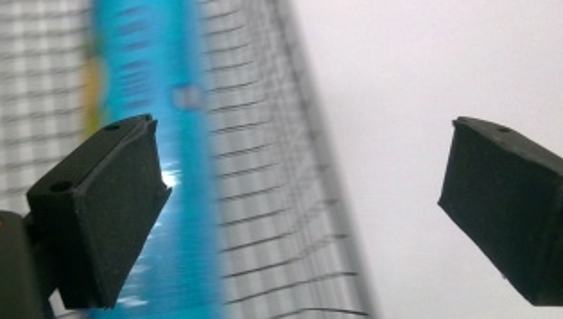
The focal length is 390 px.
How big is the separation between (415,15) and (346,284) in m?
0.184

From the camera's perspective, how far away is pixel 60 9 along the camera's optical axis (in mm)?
225

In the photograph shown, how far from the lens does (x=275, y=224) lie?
0.206 metres

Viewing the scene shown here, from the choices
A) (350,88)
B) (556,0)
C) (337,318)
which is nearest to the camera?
(337,318)

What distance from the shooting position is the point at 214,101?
22.3 centimetres

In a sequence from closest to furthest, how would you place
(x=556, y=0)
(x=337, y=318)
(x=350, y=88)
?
(x=337, y=318)
(x=350, y=88)
(x=556, y=0)

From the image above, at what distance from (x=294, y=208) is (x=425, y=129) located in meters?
0.095

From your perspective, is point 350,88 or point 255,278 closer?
point 255,278

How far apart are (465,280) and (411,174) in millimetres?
65

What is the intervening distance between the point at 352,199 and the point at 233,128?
77mm

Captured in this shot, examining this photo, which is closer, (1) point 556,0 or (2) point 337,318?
(2) point 337,318

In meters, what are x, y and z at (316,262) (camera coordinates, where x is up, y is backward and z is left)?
(-0.054, -0.202, -0.018)

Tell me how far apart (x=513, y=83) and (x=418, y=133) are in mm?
83

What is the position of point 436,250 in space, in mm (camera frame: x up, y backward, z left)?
(-50, -212, -85)

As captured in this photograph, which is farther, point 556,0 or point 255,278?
point 556,0

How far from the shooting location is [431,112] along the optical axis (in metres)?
0.241

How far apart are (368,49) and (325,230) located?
0.120 metres

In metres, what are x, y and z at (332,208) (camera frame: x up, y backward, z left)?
(-0.027, -0.212, -0.028)

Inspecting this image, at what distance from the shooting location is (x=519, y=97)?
0.255 m

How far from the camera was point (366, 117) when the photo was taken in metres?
0.233

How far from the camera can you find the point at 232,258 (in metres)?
0.197

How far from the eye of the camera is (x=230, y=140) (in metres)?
0.217

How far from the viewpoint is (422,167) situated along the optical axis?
0.746ft
